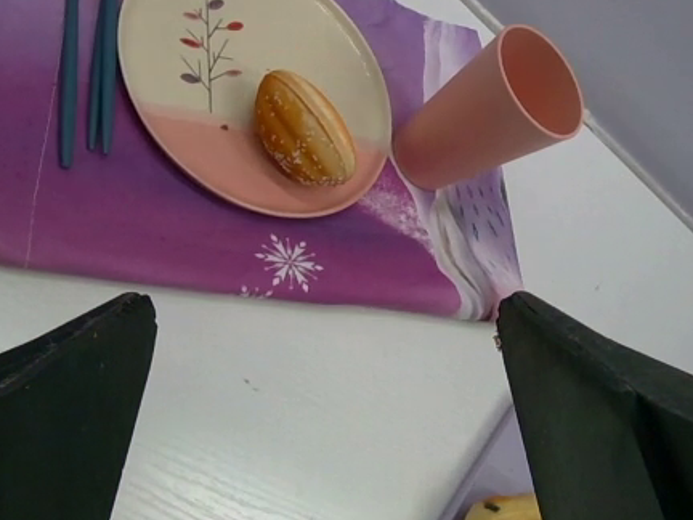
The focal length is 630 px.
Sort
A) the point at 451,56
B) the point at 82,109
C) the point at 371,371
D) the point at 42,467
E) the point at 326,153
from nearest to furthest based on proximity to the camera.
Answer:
the point at 42,467
the point at 82,109
the point at 326,153
the point at 371,371
the point at 451,56

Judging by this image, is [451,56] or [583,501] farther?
[451,56]

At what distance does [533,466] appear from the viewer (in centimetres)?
13.0

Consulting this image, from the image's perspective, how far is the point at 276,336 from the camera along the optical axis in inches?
15.32

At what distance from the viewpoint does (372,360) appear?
426mm

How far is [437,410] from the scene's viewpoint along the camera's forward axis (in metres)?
0.448

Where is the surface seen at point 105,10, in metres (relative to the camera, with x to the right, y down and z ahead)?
(-0.146, -0.151, 0.373)

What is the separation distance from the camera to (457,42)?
588 mm

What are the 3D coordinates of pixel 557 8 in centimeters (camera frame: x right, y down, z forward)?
(22.2, -26.4, 64.7)

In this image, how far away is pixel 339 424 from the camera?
39.7cm

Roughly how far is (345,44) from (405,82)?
0.064m

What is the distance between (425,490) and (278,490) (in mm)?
112

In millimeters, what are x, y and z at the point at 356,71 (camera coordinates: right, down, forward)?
(8, -148, 487)

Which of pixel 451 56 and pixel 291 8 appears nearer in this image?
pixel 291 8

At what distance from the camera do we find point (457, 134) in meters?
0.438

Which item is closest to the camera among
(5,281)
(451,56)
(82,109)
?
(5,281)

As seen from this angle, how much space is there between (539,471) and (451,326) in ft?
1.168

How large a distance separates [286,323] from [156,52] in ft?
0.616

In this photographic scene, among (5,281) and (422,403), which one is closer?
(5,281)

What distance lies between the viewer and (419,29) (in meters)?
0.558

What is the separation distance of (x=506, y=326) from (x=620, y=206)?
60.7 centimetres

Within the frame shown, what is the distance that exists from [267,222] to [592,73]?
1.562 ft

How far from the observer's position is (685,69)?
2.140 ft
